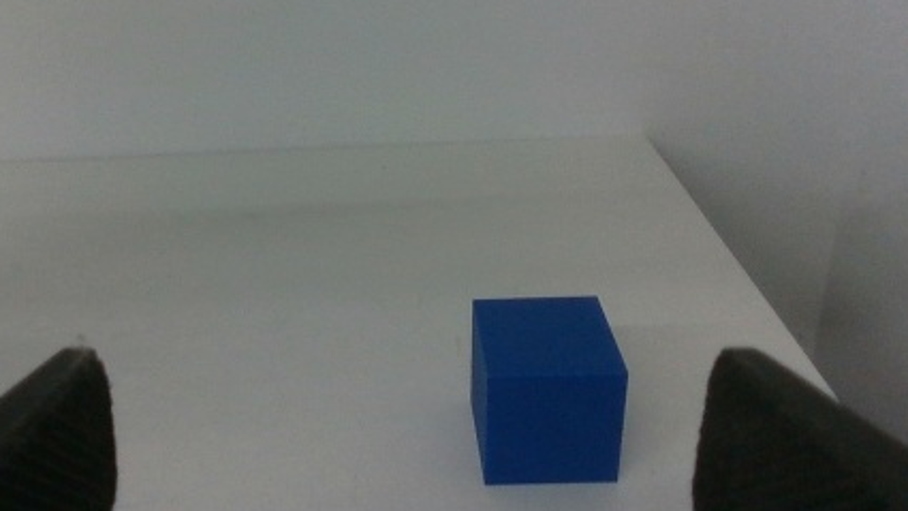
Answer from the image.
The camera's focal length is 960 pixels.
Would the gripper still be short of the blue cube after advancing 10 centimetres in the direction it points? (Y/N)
Y.
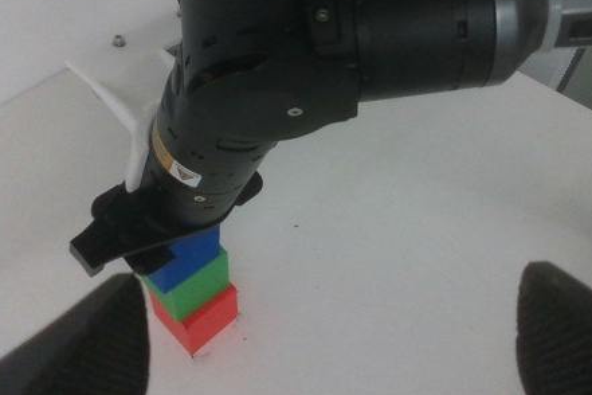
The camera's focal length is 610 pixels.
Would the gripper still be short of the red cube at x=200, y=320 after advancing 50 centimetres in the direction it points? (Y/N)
N.
